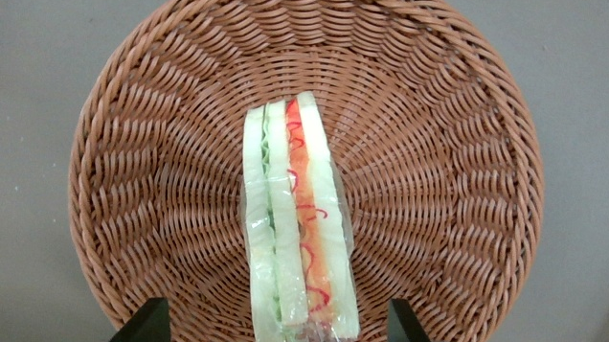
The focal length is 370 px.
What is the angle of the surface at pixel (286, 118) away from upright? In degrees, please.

45 degrees

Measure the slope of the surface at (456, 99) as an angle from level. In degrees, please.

64 degrees

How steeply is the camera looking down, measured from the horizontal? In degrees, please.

82 degrees

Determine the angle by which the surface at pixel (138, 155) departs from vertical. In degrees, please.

28 degrees

